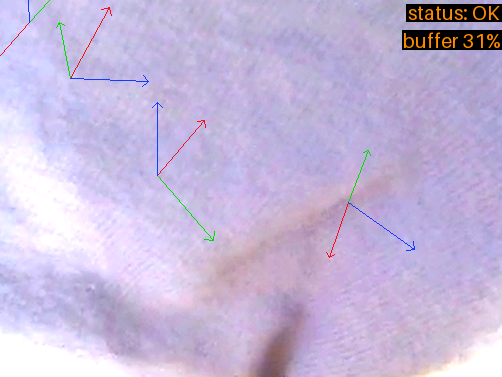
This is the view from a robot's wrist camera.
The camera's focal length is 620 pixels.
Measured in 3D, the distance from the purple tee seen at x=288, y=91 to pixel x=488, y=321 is 3cm.
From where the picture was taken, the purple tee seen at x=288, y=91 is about 6cm away.
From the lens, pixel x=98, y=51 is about 6cm away.
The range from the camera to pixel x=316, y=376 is 7cm.
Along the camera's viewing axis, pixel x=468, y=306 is 6cm out.
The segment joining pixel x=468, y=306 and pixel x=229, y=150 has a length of 3cm.
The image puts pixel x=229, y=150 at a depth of 6cm.
